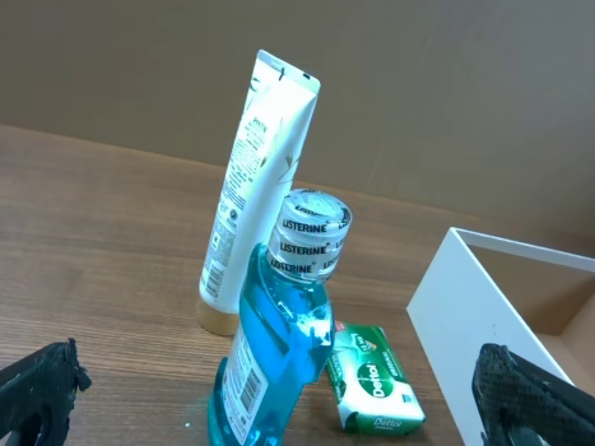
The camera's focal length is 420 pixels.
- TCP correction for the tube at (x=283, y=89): 0.4 centimeters to the right / 3.1 centimeters up
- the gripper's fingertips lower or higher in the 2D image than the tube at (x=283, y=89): lower
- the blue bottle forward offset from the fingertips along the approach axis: 7.1 centimeters
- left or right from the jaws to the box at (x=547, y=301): right
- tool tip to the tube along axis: 19.2 centimeters
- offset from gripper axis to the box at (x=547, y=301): 27.7 centimeters to the right / 19.0 centimeters down
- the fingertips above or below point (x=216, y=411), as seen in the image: above
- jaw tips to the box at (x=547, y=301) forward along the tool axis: 27.0 centimeters
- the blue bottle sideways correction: 0.3 centimeters to the right
